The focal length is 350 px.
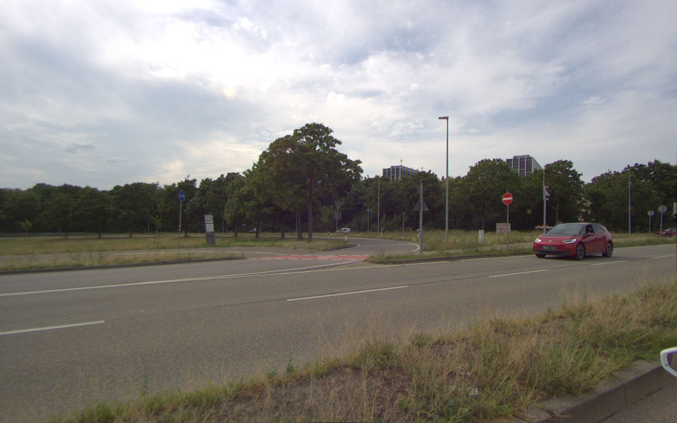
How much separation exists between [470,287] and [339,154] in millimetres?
23649

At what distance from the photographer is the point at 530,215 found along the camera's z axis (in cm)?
6216

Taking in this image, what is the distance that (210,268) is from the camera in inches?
469

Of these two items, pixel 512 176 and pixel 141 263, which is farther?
pixel 512 176

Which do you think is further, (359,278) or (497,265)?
(497,265)

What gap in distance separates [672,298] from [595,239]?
12333 millimetres

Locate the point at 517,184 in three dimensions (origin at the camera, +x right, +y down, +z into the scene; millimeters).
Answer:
(28779, -4706, 56659)

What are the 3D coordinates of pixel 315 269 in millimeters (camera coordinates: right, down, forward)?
(-834, 1691, 11063)

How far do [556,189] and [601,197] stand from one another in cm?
1186

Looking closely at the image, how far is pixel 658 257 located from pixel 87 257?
22.8m

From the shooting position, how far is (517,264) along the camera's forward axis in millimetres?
12055

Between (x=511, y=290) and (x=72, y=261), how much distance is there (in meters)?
14.3

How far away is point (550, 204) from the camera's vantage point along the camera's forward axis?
2228 inches

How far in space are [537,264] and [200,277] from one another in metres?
10.8

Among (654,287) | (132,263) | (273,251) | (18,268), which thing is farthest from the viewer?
(273,251)

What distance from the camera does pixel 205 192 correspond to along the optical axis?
71.1 meters

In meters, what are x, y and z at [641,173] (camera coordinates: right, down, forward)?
(55.56, -7.23, 64.21)

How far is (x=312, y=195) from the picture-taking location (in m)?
37.3

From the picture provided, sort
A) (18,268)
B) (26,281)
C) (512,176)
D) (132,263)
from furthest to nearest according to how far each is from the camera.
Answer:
(512,176), (132,263), (18,268), (26,281)

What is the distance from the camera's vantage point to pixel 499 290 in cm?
742

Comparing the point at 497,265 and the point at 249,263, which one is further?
the point at 249,263

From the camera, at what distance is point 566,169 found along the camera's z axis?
176ft

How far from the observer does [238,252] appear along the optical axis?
17.3m
